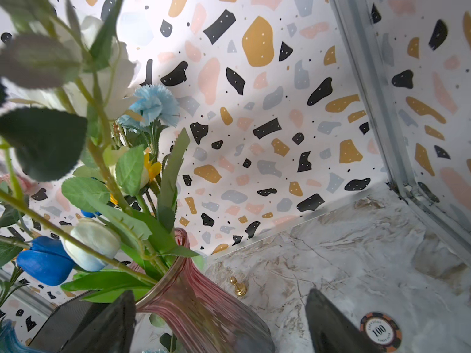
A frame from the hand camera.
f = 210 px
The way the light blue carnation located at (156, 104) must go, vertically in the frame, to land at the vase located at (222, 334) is down.
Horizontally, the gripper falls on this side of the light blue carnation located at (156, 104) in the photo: right
